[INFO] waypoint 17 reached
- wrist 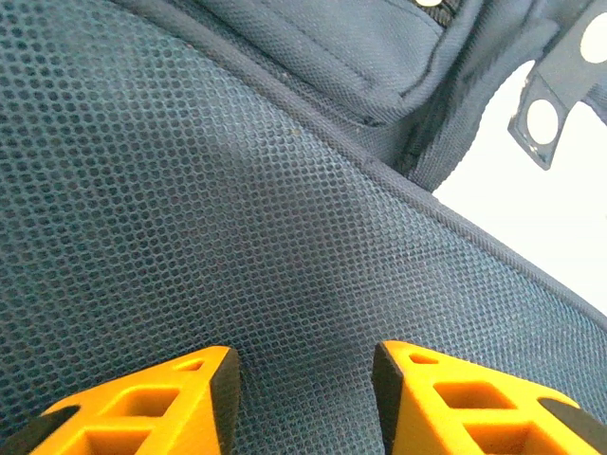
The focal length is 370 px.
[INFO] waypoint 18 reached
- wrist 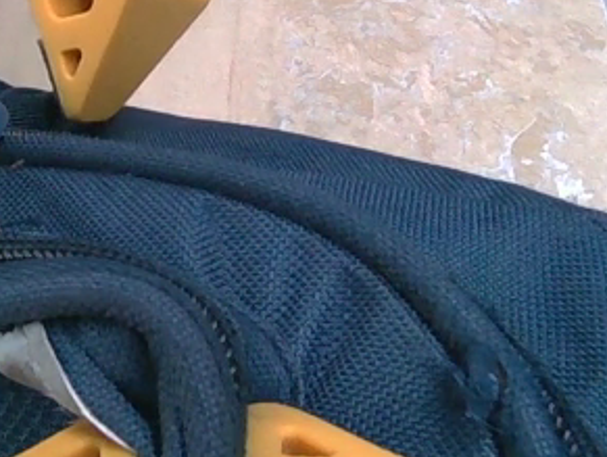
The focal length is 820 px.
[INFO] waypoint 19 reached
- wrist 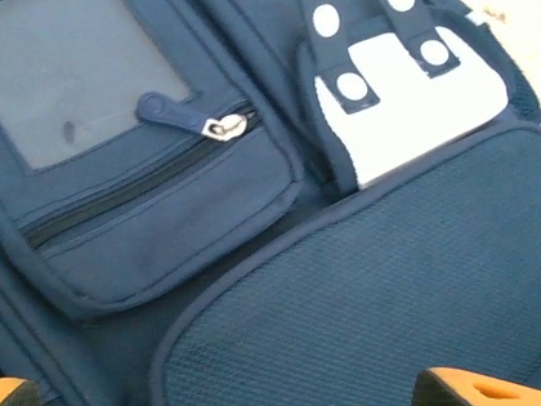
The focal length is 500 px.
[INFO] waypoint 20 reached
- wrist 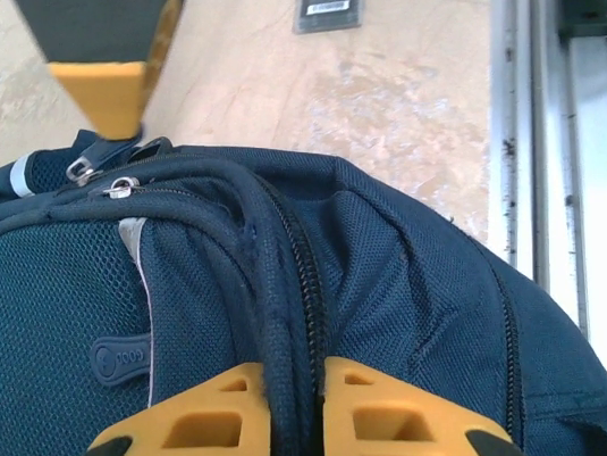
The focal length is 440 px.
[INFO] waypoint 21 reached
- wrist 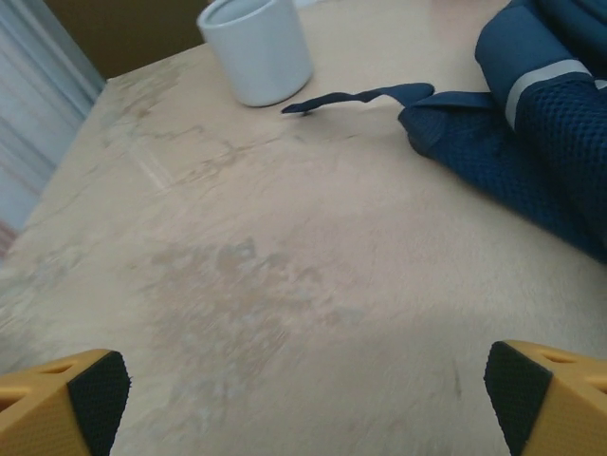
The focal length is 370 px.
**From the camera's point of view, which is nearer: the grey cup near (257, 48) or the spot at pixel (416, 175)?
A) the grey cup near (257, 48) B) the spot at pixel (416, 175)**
B

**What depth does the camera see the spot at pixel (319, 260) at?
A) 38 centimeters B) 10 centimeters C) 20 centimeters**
C

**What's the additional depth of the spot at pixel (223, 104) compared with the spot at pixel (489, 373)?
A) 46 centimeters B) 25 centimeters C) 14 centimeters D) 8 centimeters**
B

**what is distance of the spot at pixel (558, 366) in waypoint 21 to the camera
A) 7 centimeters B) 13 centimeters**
A

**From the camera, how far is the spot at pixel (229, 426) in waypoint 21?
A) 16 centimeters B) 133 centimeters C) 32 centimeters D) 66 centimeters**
A

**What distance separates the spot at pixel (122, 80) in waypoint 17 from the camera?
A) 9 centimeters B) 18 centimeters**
A

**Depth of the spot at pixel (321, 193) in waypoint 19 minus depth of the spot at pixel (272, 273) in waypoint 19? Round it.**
4 centimeters

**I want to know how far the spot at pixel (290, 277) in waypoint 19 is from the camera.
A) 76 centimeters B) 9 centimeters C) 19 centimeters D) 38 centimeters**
C

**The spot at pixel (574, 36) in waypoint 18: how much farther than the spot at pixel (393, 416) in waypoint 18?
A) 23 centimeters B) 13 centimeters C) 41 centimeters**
A

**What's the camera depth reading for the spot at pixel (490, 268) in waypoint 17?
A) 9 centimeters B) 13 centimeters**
B

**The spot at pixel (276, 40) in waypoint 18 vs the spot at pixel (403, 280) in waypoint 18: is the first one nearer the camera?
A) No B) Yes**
A

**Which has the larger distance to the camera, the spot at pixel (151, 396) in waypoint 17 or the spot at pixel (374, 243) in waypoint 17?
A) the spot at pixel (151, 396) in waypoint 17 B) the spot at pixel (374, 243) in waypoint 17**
B

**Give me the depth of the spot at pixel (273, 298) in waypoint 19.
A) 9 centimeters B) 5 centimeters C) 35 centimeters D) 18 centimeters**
D

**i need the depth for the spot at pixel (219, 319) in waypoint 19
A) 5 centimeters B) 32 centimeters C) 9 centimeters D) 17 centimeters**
D

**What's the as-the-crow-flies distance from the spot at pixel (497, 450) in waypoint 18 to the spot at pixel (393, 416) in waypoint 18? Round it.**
1 centimeter

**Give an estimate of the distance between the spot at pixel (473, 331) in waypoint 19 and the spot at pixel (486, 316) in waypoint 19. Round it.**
1 centimeter

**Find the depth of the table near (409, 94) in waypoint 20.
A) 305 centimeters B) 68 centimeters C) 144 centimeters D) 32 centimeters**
D

